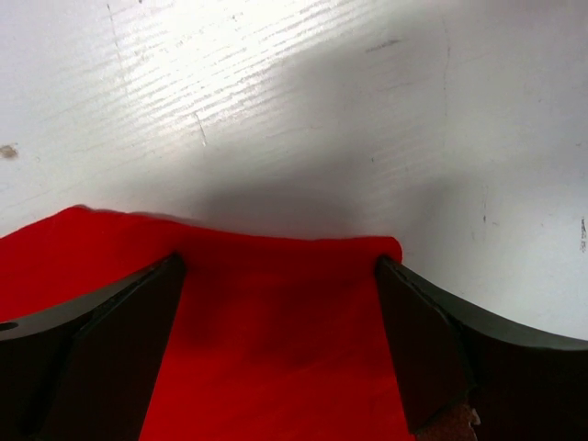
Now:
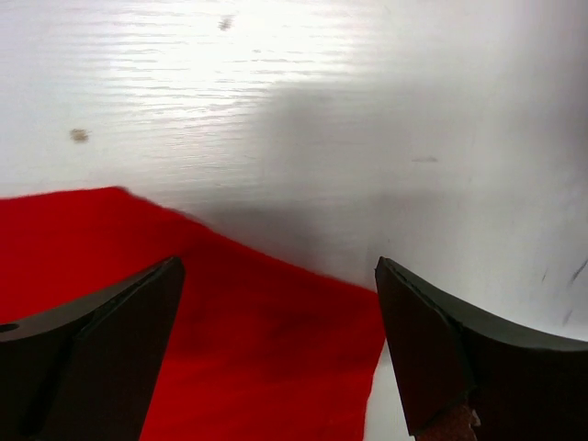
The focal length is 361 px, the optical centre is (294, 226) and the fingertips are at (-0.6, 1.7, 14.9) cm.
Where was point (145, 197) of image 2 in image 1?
[106, 208]
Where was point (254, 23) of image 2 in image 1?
out of view
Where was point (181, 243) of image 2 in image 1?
[159, 246]
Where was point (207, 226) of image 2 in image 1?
[182, 222]
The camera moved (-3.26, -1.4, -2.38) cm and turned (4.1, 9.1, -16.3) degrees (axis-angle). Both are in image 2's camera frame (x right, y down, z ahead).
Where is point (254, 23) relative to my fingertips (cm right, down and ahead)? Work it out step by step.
In image 1: out of view, so can't triangulate
Depth ~ 13.4 cm
Right of the camera = (x - centre x) * depth / focal length = (254 - 294) * 13.4 / 361 = -1.5 cm
Down from the camera = (y - centre y) * depth / focal length = (23 - 226) * 13.4 / 361 = -7.5 cm
Offset = (right, down, depth) - fingertips = (-1.5, -7.5, 13.4) - (-0.6, 1.7, 14.9) = (-0.9, -9.2, -1.5) cm
Between the fingers? no
